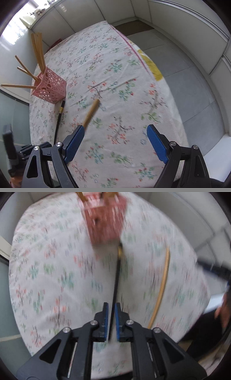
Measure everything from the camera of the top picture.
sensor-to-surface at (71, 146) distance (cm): 7.0
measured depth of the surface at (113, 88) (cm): 19.8
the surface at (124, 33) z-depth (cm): 75.7
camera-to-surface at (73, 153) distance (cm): 7.1
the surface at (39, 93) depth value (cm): 18.6
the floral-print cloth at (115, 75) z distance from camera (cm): 20.8
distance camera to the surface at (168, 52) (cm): 52.5
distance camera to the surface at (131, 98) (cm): 17.6
